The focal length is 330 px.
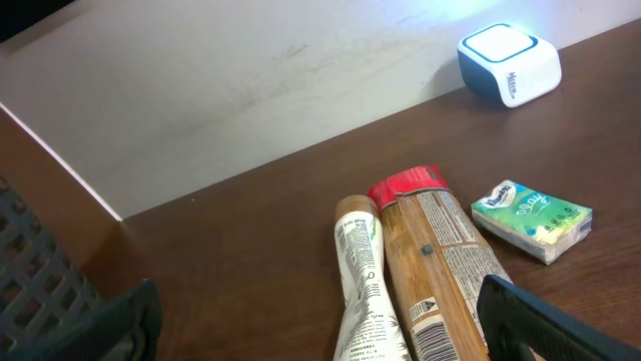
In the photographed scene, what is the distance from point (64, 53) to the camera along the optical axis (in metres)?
0.547

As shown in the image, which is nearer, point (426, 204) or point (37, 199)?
point (426, 204)

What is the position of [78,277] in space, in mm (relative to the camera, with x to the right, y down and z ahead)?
(-273, 107, 361)

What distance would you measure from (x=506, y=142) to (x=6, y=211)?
0.542 m

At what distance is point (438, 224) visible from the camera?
11.15 inches

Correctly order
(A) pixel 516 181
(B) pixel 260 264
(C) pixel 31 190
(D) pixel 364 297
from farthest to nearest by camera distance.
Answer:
1. (C) pixel 31 190
2. (B) pixel 260 264
3. (A) pixel 516 181
4. (D) pixel 364 297

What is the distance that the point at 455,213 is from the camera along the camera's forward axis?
29.1cm

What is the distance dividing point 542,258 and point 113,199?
770 mm

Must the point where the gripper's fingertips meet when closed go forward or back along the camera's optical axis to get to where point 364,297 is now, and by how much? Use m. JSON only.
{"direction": "forward", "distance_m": 0.149}

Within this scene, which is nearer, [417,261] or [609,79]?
[417,261]

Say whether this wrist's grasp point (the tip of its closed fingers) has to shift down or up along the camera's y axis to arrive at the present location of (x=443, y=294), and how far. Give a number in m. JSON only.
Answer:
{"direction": "down", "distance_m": 0.046}

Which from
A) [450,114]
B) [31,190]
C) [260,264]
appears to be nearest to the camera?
[260,264]

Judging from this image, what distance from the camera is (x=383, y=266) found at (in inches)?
10.95

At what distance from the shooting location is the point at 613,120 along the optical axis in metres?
0.352

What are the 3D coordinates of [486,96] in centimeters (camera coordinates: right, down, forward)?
(25.2, -13.0, 49.7)

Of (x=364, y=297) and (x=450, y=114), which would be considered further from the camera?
(x=450, y=114)

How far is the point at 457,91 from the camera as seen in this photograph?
22.49 inches

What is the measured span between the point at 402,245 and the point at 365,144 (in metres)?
0.288

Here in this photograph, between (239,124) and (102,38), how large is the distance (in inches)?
10.21

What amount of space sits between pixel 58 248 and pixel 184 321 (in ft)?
0.519

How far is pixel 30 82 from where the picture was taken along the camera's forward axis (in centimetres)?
57.3

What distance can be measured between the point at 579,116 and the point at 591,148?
7.1 cm

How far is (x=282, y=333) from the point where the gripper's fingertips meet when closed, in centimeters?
23.3

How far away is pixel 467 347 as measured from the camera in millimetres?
192

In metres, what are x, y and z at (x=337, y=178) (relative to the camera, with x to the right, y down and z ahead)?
(0.022, -0.004, 0.494)

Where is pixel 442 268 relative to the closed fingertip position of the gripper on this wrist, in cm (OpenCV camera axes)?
(9.2, 3.2, 15.0)

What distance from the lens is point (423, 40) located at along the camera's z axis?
1.769 ft
